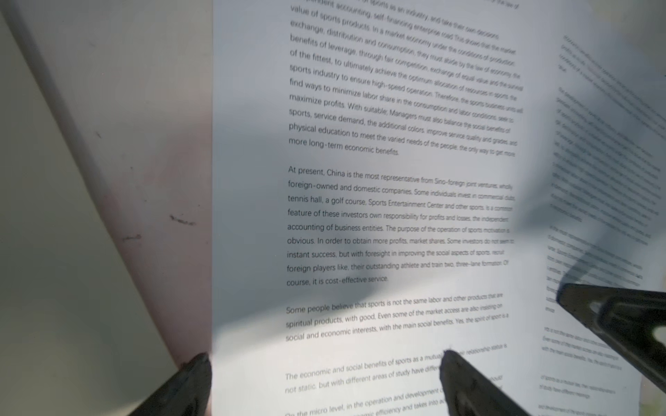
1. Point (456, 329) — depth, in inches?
5.6 in
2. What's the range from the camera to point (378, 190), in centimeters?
12.4 cm
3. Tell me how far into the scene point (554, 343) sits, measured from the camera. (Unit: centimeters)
16.6 cm
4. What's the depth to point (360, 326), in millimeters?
125 mm
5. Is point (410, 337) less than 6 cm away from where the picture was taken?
no
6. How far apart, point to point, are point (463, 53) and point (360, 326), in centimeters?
15.5 cm
